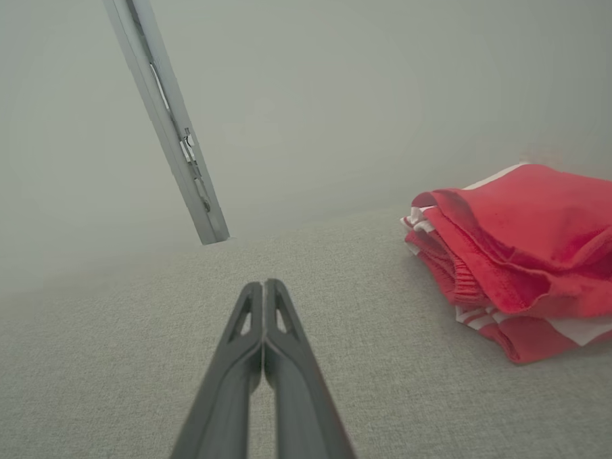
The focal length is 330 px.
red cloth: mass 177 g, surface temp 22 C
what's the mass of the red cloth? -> 177 g
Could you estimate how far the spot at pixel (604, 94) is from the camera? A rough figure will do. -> I'd say 68 cm.
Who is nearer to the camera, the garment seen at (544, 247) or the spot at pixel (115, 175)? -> The garment seen at (544, 247) is nearer.
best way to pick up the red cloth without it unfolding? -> Pinch through all the folded layers at once and lift slowly, keeping the stack level.
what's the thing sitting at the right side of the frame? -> It's a folded red cloth item with white trim, probably a garment.
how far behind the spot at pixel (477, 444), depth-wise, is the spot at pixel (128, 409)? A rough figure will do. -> Depth difference is 5 cm.
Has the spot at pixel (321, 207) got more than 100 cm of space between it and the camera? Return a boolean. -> false
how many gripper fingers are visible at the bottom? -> Two
